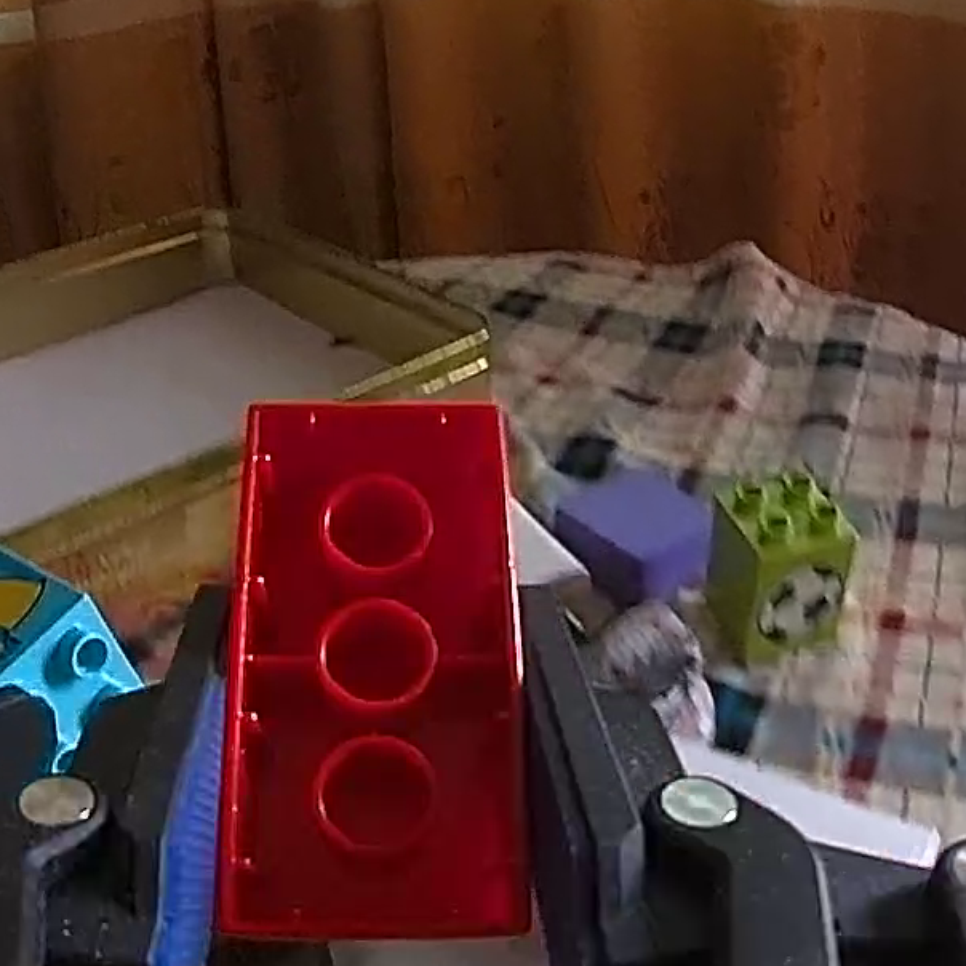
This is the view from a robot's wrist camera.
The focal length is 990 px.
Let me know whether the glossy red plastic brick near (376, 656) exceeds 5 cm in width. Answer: no
